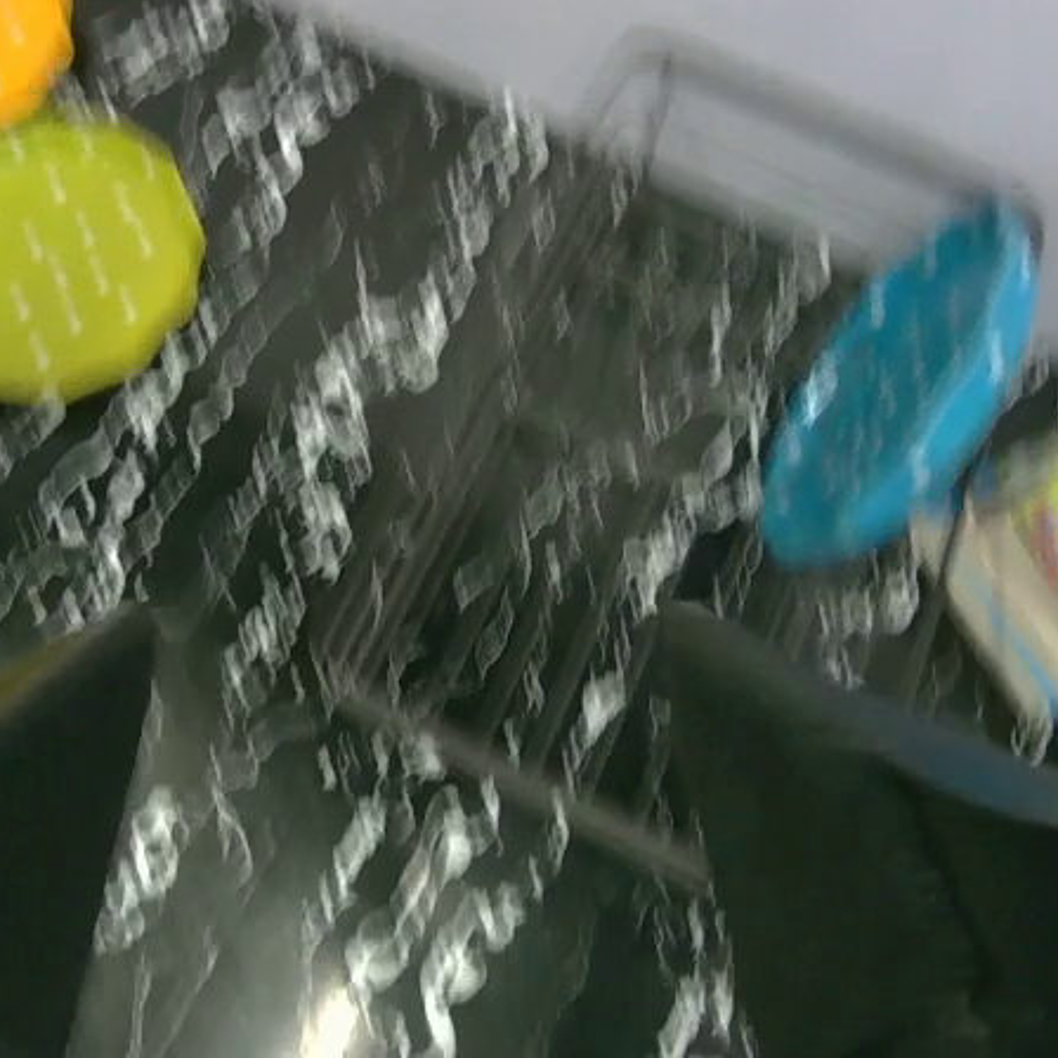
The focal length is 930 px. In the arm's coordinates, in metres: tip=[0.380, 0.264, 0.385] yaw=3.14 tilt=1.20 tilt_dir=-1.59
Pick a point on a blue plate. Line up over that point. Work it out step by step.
Blue plate: pixel (903, 397)
Where the gripper would land: (389, 760)
Error right in the picture ≈ 0.258 m
Error up in the picture ≈ 0.166 m
Picture right, in the arm's axes = (cos(yaw), sin(yaw)) = (cos(3.14), sin(3.14)) = (-1.000, 0.002)
Picture up, in the arm's axes = (-sin(yaw), cos(yaw)) = (-0.002, -1.000)
Move = error right × picture right + error up × picture up = 0.258 × (-1.000, 0.002) + 0.166 × (-0.002, -1.000) = (-0.258, -0.165) m
Goal = tip + move = (0.380, 0.264) + (-0.258, -0.165) = (0.122, 0.099) m
Distance to move = √((-0.258)² + (-0.165)²) = 0.306 m
Already lined up (within 0.02 m)? 0.306 ≥ 0.02, so no
